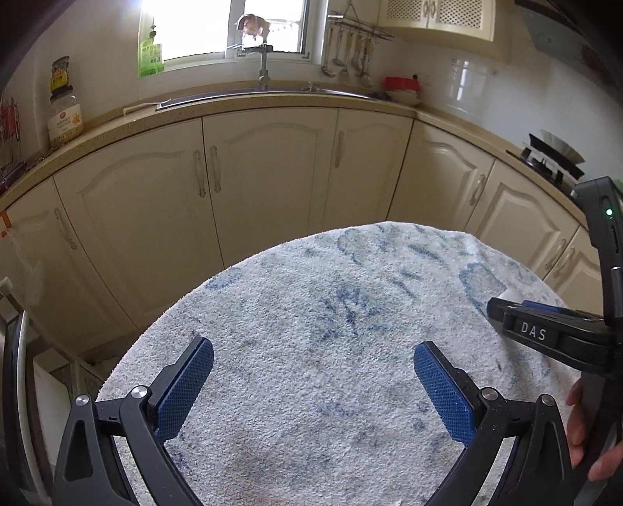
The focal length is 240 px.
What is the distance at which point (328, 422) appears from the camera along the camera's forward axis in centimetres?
11.8

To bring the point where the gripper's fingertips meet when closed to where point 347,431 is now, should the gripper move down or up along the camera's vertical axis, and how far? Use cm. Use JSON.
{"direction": "down", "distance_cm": 5.5}

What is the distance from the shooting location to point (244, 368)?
0.138 m

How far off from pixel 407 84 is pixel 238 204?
1297 millimetres

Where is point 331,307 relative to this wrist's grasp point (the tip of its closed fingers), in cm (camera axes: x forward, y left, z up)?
(4.5, -1.5, 0.9)

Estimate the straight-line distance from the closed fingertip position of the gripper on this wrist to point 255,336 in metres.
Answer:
0.045

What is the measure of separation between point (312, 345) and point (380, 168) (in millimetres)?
959

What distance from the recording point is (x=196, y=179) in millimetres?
565

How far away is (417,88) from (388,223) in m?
1.506

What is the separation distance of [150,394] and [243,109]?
65.2 cm

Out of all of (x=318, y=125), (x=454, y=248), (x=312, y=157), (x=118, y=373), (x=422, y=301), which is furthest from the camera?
(x=312, y=157)

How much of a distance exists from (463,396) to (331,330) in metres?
0.106

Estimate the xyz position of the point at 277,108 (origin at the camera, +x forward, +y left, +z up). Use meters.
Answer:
(0.551, 0.095, 0.446)

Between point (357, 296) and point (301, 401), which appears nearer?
point (301, 401)

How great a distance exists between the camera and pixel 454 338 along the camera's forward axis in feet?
0.528

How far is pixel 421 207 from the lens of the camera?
1007 millimetres

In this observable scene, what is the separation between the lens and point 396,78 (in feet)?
3.529

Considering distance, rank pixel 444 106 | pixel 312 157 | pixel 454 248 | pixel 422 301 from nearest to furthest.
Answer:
pixel 422 301 < pixel 454 248 < pixel 312 157 < pixel 444 106

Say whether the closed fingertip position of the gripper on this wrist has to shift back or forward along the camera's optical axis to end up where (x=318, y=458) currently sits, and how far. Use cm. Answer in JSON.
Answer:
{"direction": "back", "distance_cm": 2.8}

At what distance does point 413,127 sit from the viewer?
0.850m

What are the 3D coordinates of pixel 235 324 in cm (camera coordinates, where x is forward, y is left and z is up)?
(15.9, 5.3, -3.6)

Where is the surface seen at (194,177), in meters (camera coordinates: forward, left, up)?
(0.560, 0.314, 0.252)

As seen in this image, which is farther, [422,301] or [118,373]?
[422,301]

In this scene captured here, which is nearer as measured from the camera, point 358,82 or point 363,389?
point 363,389

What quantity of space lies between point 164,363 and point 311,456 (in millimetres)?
109

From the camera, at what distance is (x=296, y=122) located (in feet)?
1.996

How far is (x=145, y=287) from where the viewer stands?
26.49 inches
